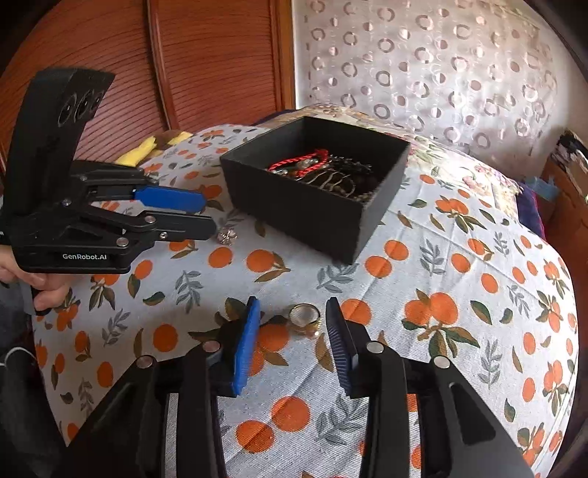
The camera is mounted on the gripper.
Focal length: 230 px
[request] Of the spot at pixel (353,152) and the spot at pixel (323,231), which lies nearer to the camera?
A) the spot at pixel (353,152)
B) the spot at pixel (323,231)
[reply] B)
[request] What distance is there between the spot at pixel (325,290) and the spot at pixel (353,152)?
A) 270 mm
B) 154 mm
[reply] B)
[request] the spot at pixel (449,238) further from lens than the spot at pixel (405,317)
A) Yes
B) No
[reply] A)
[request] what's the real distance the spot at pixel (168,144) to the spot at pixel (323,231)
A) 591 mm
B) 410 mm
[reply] A)
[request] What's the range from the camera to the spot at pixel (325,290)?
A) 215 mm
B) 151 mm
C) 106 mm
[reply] B)
